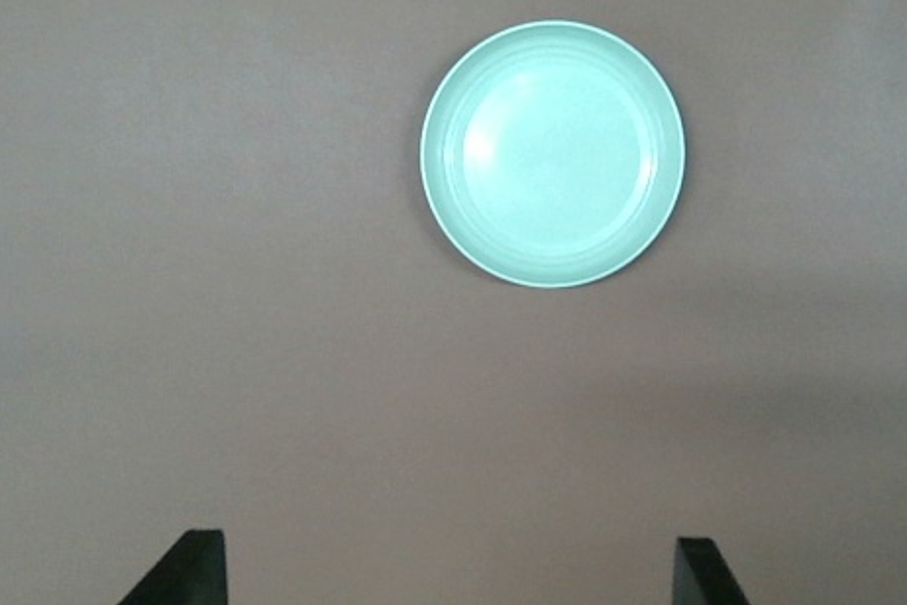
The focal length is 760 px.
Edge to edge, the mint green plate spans 200 mm.
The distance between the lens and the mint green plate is 596 mm.
